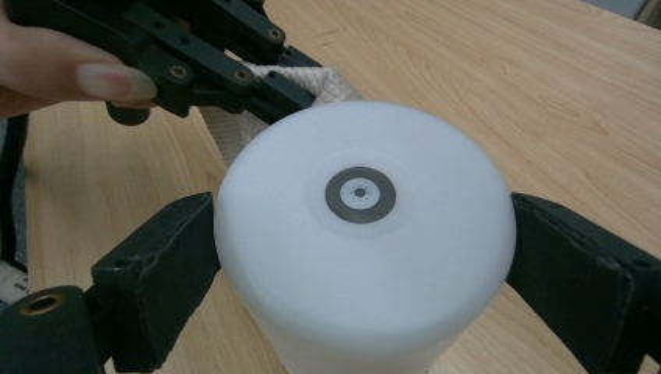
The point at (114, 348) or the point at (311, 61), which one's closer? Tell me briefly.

It looks like the point at (114, 348) is nearer.

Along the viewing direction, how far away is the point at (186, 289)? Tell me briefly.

The depth is 74 millimetres.

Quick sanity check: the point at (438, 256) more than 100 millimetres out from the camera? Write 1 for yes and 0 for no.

0

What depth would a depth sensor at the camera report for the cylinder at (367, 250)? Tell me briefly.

Looks like 74 millimetres.

